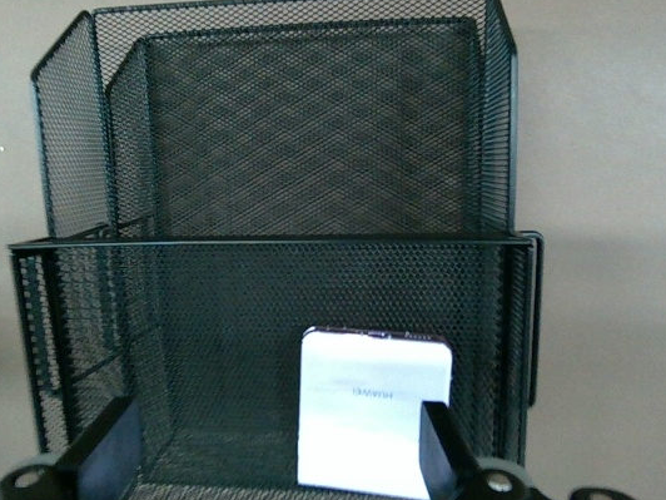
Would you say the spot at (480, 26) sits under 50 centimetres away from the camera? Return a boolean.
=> true
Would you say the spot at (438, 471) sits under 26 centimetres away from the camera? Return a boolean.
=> true
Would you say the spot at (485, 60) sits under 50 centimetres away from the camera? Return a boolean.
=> true
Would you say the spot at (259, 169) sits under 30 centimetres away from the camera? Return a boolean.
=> false
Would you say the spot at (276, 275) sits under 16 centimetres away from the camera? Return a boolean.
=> false
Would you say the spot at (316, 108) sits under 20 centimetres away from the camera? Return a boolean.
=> false
